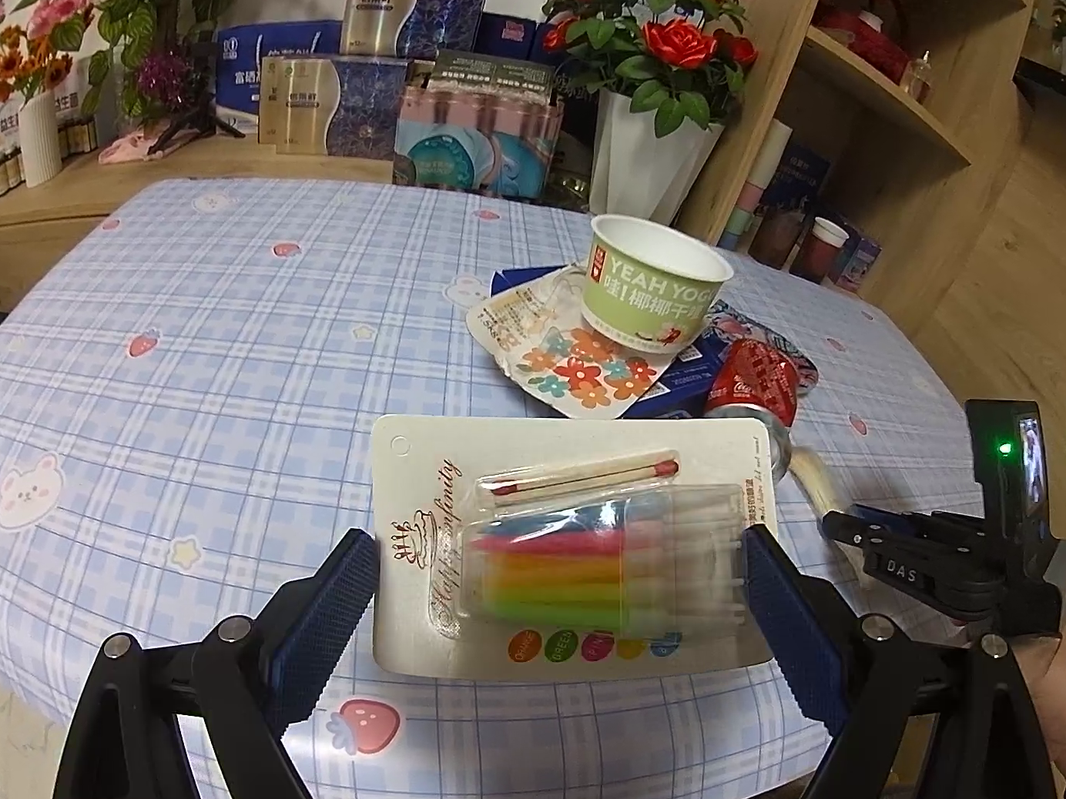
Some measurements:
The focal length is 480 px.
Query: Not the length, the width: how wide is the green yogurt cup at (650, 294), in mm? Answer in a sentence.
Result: The span of the green yogurt cup at (650, 294) from edge to edge is 73 mm.
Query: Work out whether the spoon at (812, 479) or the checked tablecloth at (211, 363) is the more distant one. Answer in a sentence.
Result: When the spoon at (812, 479) and the checked tablecloth at (211, 363) are compared by camera distance, the farther is the spoon.
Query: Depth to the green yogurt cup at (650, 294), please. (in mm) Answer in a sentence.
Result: From the lens, the green yogurt cup at (650, 294) is about 241 mm away.
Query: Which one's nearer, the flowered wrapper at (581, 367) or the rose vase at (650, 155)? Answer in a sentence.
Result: Weighing the flowered wrapper at (581, 367) against the rose vase at (650, 155) for camera distance, the nearer is the flowered wrapper.
